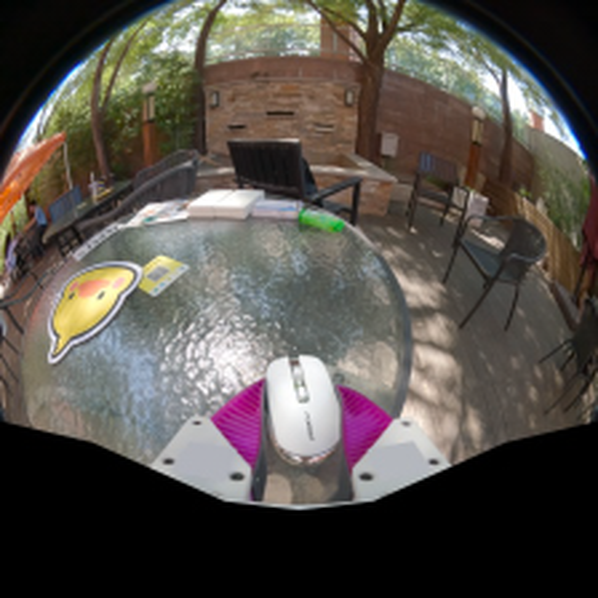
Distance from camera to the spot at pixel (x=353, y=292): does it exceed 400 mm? No
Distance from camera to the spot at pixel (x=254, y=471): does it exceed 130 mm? No
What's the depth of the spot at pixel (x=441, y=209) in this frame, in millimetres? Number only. 2886
